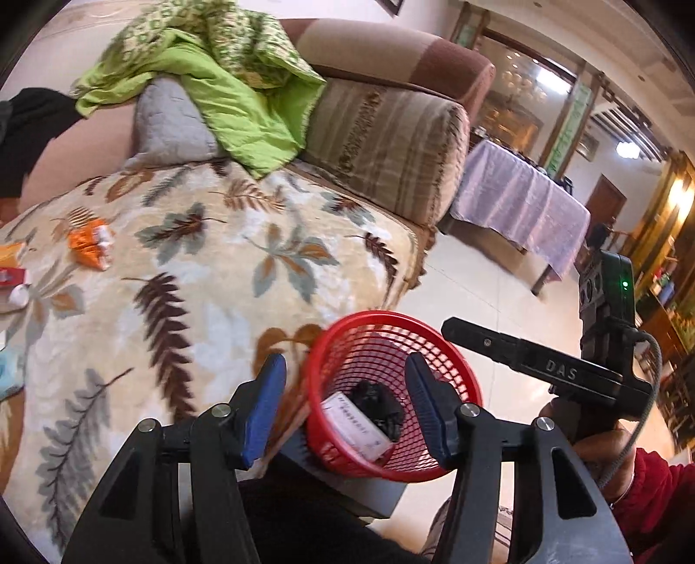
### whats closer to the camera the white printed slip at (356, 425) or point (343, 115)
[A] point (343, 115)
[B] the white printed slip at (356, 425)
B

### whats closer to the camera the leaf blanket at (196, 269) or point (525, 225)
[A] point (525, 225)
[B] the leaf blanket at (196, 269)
B

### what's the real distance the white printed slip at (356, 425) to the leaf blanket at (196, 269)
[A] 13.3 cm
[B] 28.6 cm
B

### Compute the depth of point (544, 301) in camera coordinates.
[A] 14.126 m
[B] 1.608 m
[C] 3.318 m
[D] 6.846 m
B

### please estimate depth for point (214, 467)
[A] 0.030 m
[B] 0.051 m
B

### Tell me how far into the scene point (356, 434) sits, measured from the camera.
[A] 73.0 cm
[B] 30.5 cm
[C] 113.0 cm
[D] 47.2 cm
B

